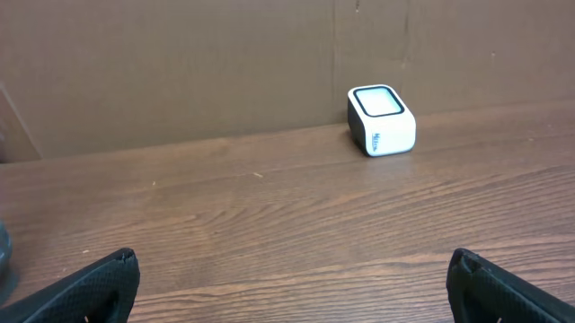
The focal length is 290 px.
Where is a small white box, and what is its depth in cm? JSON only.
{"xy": [380, 117], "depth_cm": 48.8}
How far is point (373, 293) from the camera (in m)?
0.275
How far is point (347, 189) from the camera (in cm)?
42.5
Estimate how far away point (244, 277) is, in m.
0.304
